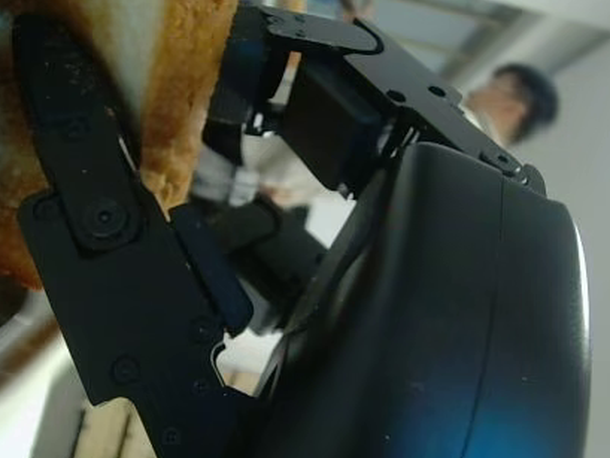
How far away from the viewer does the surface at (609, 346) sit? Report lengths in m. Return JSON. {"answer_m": 2.55}
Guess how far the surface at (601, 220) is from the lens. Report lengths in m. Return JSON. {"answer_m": 2.85}
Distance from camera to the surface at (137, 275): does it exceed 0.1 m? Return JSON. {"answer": false}
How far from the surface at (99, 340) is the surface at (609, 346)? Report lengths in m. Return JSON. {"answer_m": 3.06}
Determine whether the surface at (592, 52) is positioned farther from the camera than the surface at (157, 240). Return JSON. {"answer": true}
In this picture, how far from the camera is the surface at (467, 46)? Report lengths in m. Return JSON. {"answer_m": 3.81}
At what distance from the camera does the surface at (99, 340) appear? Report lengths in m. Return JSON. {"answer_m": 0.07}
